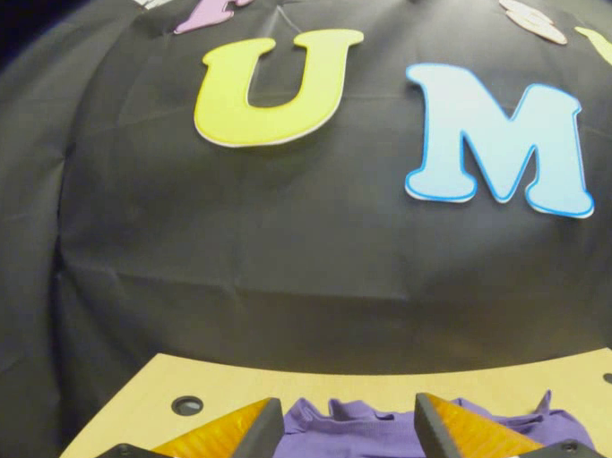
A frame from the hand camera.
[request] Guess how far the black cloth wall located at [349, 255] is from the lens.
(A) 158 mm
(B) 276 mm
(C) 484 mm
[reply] C
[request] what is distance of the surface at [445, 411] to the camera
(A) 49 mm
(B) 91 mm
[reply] B
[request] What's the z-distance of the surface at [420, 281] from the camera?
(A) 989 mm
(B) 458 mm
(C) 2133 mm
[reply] B
